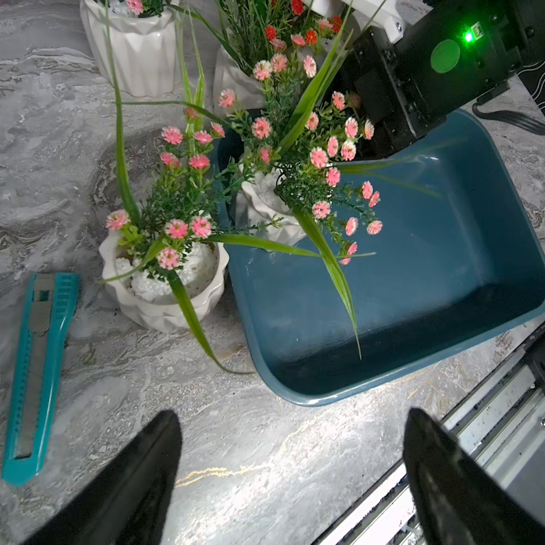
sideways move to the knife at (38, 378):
19 cm left.
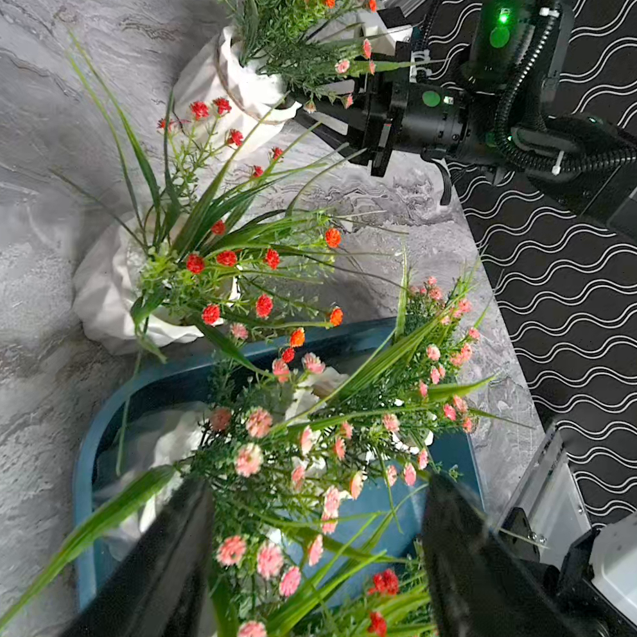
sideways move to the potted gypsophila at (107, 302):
13 cm left.
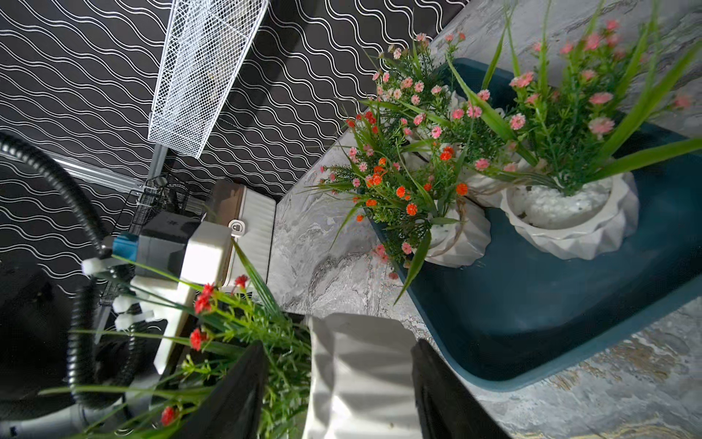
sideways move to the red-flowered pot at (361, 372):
1 cm right.
